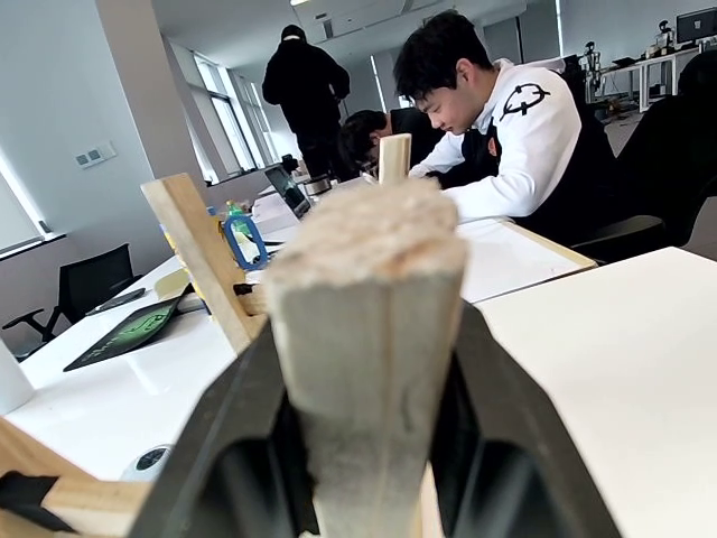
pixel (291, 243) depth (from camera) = 0.062 m
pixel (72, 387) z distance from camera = 0.583 m
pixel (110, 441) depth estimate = 0.406 m
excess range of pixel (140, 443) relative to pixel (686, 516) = 0.207 m
